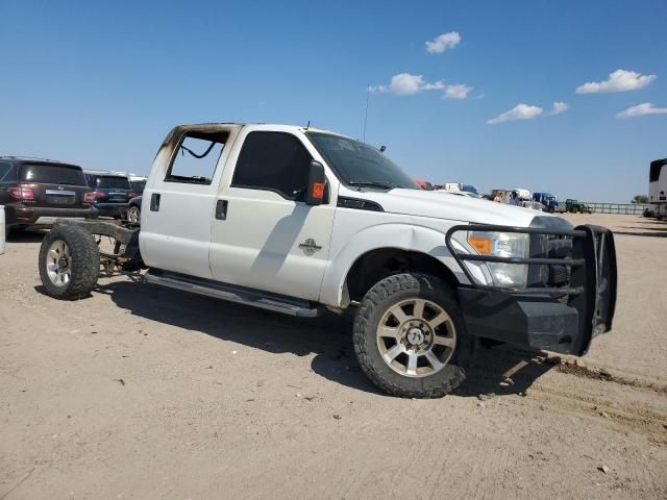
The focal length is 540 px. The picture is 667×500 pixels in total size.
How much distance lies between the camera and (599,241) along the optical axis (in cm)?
415

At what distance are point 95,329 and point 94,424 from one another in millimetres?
2200

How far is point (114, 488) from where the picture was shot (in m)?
2.71

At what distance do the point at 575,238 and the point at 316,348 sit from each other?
2.49 m

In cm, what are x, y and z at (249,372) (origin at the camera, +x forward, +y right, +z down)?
(441, -68, 100)

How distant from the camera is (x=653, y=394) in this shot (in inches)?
167

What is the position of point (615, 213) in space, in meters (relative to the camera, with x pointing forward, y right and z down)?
(69.06, 35.92, -4.71)

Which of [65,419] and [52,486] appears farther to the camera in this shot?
[65,419]

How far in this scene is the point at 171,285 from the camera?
538 cm

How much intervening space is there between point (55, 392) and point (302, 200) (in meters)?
2.35

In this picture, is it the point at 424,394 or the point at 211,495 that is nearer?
the point at 211,495

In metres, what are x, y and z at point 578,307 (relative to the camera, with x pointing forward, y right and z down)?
(3.79, 1.71, 0.40)

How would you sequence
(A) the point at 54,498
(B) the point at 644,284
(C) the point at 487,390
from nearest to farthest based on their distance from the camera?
(A) the point at 54,498 < (C) the point at 487,390 < (B) the point at 644,284

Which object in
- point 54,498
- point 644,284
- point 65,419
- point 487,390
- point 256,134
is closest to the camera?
point 54,498

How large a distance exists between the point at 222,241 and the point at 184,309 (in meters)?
1.67

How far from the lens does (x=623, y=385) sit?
14.4 ft

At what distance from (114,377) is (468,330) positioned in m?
2.67

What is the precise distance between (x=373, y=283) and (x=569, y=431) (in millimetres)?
1936

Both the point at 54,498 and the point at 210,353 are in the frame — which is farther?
the point at 210,353

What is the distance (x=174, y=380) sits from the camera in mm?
4133

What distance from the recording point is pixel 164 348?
4902 millimetres

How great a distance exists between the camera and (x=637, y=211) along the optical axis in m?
68.8

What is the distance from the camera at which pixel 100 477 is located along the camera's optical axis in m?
2.79
